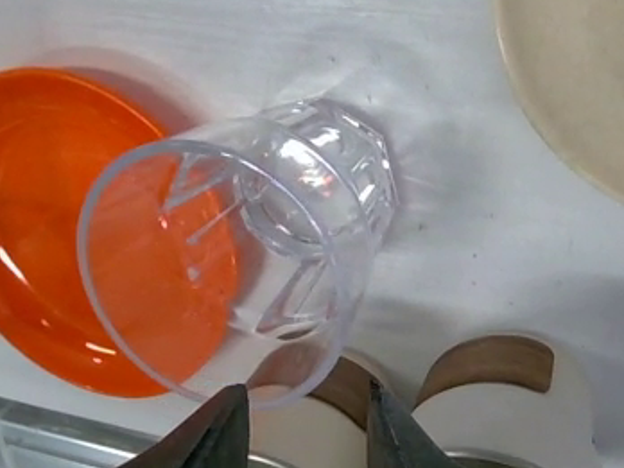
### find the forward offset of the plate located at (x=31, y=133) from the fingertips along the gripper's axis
About 164 millimeters along the axis.

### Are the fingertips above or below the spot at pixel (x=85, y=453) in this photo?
In the photo, the fingertips are above the spot at pixel (x=85, y=453).

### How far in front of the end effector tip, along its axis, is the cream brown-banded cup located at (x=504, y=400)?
I'd say 44 millimeters.

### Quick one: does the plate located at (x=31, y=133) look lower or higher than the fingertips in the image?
In the image, the plate located at (x=31, y=133) appears higher than the fingertips.

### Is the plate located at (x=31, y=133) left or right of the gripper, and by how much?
My estimate is 120 millimeters to the left.

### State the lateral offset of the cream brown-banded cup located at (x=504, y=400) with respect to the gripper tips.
I'd say 62 millimeters to the right.

